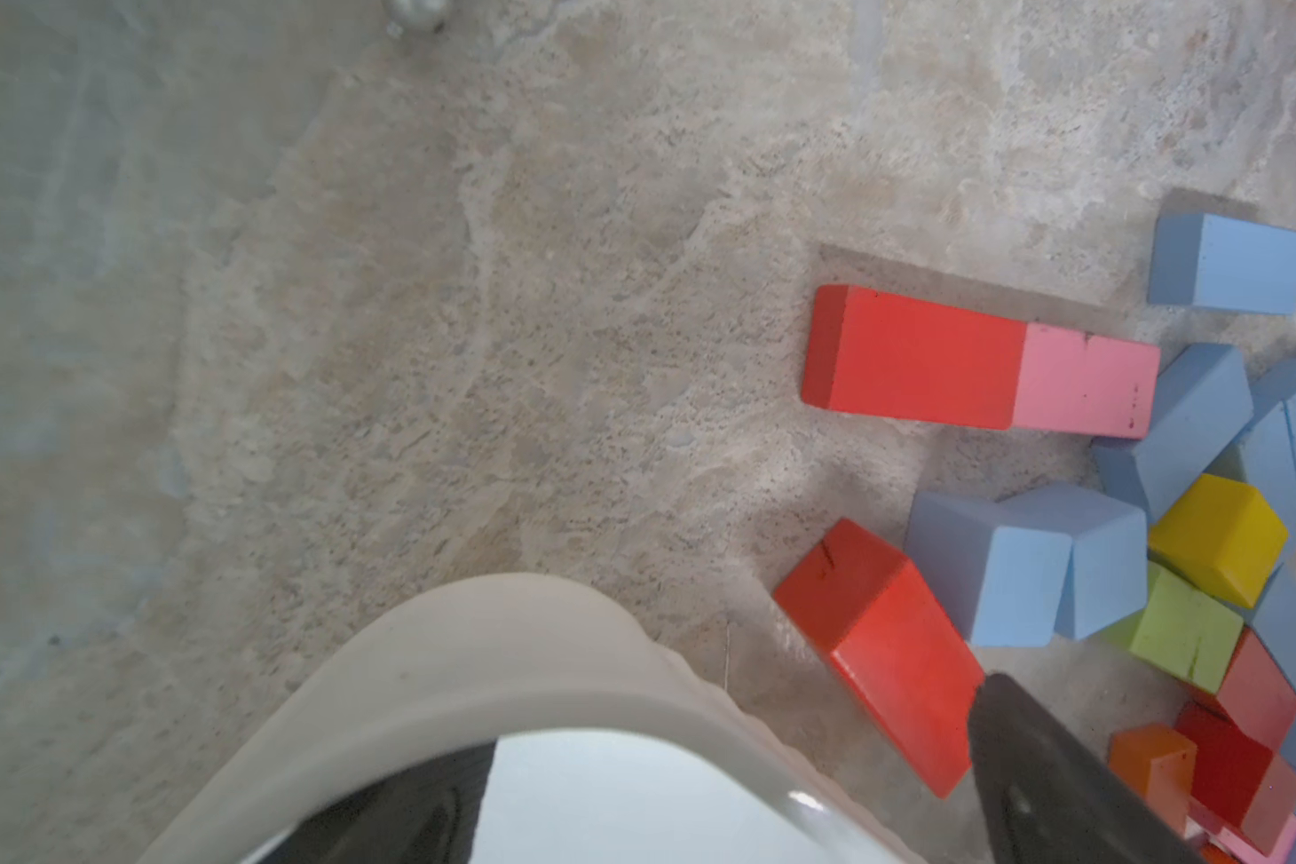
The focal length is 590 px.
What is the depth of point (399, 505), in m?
0.119
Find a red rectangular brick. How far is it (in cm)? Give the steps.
Location: (884, 665)
Endpoints: (851, 693), (946, 615)
Size in pixels = √((946 − 851)² + (693 − 615)²) = 123 px
True size ≈ 2.9 cm
Distance = focal length × true size / size in pixels = 590 × 2.9 / 123 = 13.9 cm
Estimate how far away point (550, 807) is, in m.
0.134
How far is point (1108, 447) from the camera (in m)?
0.192
